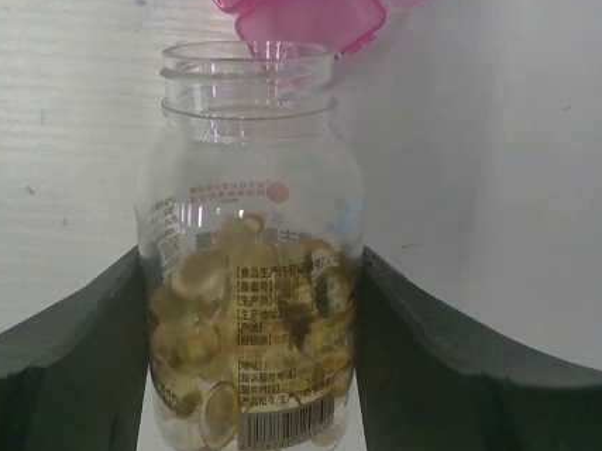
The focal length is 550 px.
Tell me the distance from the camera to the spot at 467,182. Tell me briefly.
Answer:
Somewhere near 7.7 inches.
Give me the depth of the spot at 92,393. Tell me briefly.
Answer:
Close to 3.5 inches.
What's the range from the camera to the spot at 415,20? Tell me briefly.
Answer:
It's about 7.0 inches away.
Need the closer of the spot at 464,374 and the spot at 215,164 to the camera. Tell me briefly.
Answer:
The spot at 464,374 is in front.
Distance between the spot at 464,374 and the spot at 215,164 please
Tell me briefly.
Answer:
Close to 2.4 inches.
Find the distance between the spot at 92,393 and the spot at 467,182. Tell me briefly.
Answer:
approx 5.8 inches
